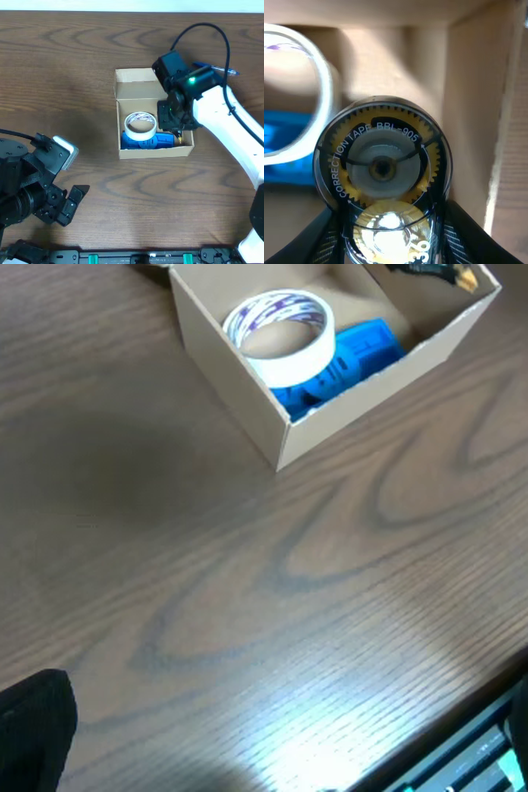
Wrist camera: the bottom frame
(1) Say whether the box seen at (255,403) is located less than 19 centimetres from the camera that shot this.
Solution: No.
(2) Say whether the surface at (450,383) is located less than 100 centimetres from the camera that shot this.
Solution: Yes.
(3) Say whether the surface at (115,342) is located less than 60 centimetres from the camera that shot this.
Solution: Yes.
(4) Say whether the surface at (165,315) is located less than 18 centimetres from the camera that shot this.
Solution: No.
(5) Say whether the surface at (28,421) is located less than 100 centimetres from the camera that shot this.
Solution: Yes.
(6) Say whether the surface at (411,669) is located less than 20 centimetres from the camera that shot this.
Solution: No.
